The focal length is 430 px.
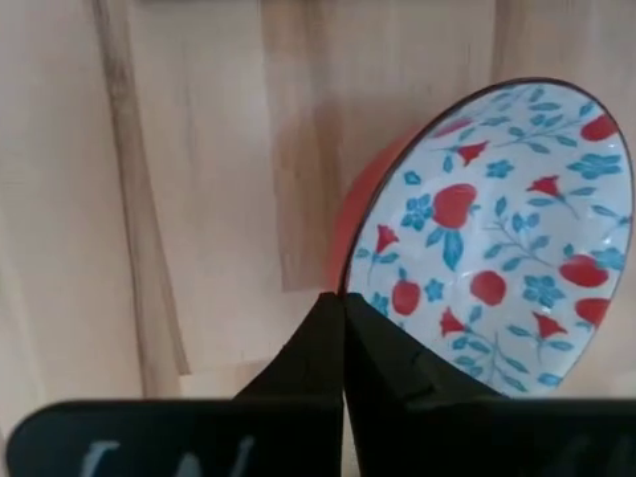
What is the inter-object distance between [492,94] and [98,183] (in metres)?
0.131

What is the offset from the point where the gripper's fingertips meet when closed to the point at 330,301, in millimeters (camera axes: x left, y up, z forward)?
(4, 6, -11)

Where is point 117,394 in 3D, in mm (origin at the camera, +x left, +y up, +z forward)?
(79, -61, 165)

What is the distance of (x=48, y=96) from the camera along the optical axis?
132 mm

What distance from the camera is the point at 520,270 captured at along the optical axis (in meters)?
0.176

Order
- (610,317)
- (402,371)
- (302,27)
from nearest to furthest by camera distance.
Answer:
(402,371) → (302,27) → (610,317)

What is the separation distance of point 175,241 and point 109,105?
0.167 feet

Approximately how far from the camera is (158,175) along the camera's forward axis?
14.8 centimetres

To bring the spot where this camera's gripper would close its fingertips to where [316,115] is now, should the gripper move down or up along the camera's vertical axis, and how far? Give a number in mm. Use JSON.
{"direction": "up", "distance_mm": 65}

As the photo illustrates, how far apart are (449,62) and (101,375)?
0.181m

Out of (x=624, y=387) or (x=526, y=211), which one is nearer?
(x=526, y=211)

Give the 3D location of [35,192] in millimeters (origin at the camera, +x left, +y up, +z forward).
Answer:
(93, 15, 138)

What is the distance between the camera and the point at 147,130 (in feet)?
0.468

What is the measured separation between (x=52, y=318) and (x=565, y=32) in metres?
0.230

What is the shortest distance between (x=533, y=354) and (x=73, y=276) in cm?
17.4

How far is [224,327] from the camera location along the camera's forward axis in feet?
0.560

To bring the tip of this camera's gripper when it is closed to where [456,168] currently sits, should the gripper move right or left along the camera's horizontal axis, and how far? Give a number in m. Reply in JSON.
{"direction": "right", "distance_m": 0.046}

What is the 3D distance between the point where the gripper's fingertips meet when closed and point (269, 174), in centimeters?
7.1

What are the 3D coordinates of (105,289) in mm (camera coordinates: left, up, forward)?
(77, -19, 153)

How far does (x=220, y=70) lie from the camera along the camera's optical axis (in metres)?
0.144

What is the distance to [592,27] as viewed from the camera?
18.3 centimetres

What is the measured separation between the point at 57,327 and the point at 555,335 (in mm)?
187

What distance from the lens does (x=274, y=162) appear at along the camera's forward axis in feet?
0.520

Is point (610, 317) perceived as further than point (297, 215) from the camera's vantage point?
Yes

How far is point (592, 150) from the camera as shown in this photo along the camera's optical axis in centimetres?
15.0

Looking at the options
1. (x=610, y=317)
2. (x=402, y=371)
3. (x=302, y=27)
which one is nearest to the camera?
(x=402, y=371)

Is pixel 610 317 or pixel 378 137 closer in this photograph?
pixel 378 137
